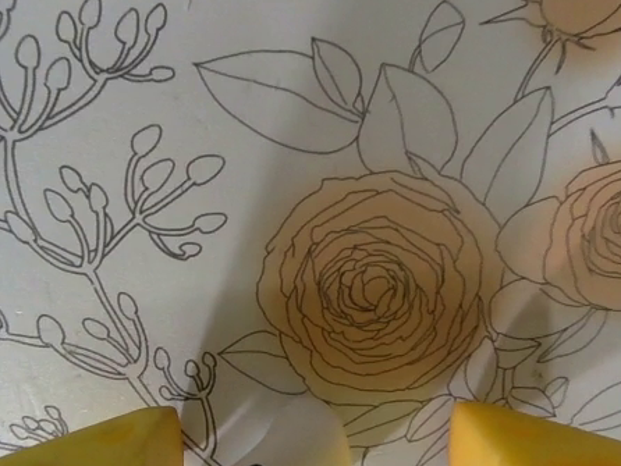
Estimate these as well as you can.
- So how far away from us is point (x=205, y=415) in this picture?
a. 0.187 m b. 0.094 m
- b
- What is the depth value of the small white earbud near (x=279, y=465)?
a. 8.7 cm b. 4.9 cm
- a
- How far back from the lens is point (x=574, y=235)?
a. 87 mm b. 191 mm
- a
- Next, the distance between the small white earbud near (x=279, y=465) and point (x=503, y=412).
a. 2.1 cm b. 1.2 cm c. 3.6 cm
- c
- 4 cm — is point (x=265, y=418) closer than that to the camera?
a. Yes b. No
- b
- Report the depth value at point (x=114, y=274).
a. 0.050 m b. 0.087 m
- b
